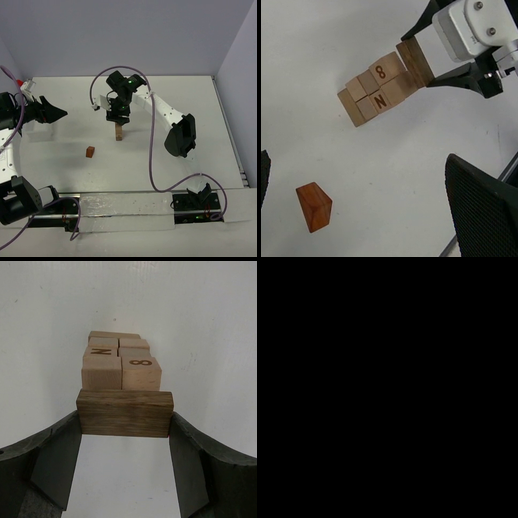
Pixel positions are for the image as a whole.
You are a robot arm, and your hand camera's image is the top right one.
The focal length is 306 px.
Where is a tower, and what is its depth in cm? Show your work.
Pixel: (388, 82)
Opposite edges: (372, 64), (399, 103)
Size in the image = sqrt((399 - 372)^2 + (103 - 64)^2) = 47 px
Physical size ≈ 6.1 cm
Depth = focal length * physical size / size in the image = 306 * 6.1 / 47 = 39.7 cm
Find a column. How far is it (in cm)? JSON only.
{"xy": [415, 62], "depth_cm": 36.8}
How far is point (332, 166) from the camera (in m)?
0.431
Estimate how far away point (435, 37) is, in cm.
66.8
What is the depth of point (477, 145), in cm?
64.5
